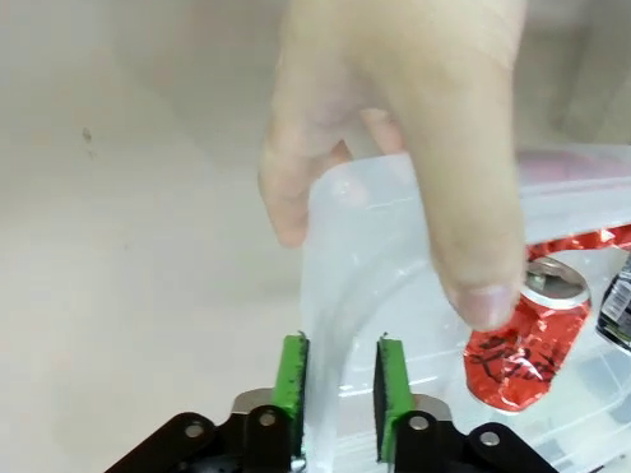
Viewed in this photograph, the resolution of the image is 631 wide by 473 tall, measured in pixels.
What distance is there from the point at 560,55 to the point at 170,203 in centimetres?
33.8

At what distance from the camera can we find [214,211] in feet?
1.094

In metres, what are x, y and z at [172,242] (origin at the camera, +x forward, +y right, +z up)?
(0.337, -0.107, -0.004)

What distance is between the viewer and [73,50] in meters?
0.242

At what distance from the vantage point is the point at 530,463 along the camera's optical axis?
0.299 ft

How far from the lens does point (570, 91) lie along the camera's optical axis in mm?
358

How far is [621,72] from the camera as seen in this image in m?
0.361

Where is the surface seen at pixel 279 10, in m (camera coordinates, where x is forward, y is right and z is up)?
(0.267, -0.022, 0.142)

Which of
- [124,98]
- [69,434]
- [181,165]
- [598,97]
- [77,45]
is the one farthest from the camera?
[69,434]

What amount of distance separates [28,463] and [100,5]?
1.659 ft

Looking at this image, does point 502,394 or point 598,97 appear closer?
point 502,394

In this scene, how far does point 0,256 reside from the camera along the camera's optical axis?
0.299 metres

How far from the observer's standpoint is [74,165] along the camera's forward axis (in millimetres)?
283

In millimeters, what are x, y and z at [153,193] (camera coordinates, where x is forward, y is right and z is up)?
(312, -114, 31)

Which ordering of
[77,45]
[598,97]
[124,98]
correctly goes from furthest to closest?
[598,97]
[124,98]
[77,45]

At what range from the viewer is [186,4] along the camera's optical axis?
0.249 m

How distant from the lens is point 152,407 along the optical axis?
1.410 feet

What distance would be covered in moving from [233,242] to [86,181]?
121 mm

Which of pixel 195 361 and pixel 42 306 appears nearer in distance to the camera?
pixel 42 306

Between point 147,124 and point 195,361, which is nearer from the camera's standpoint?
point 147,124

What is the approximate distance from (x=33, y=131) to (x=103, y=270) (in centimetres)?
12.2

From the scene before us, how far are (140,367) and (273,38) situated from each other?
0.307 metres

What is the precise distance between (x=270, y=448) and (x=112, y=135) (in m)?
0.249
